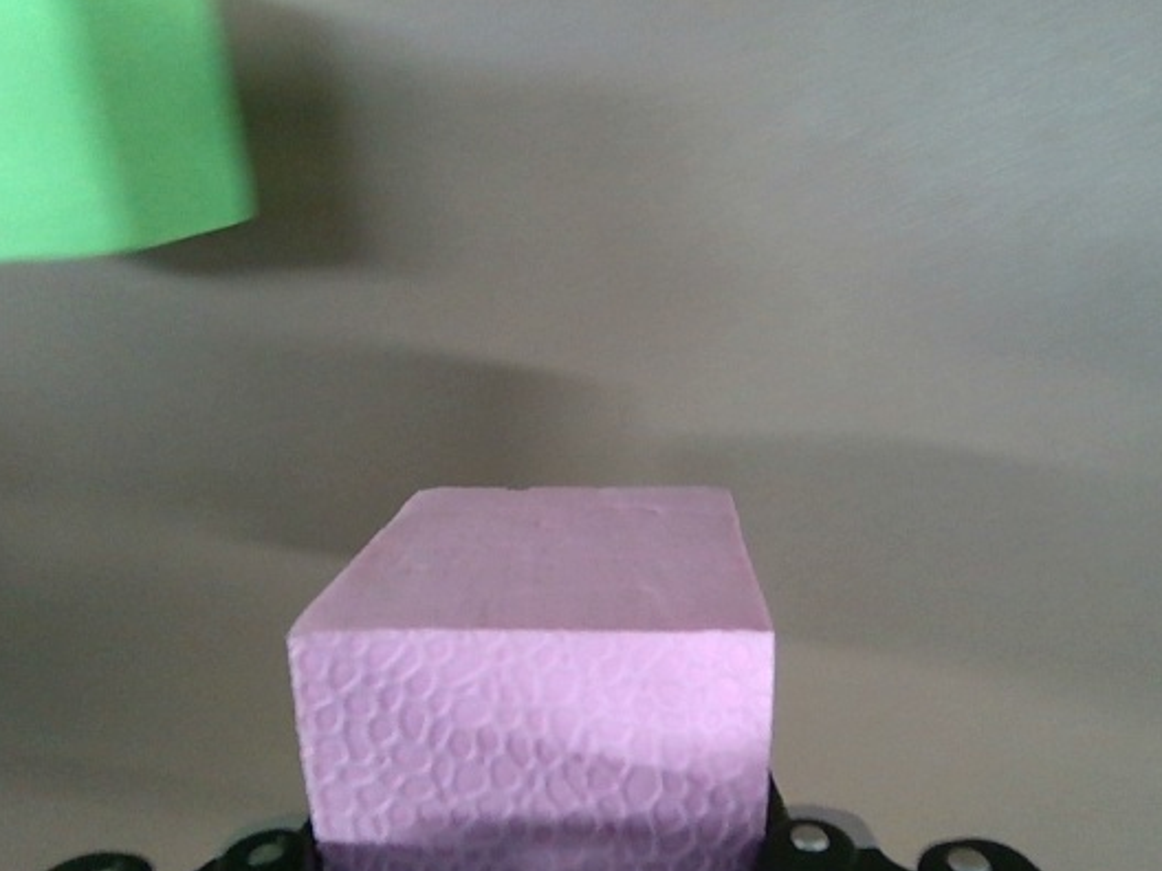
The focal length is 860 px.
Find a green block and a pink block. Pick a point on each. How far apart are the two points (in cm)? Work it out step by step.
Green block: at (75, 115), depth ≈ 17.2 cm
Pink block: at (535, 669), depth ≈ 10.2 cm
Difference in the image plane ≈ 13.8 cm
Depth difference = 17.2 - 10.2 = 7.0 cm
Total distance = √(difference in the image plane² + depth difference²) = √(13.8² + 7.0²) = 15.5 cm
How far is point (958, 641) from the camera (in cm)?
26.5
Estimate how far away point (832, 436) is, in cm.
24.5
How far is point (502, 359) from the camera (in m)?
0.24
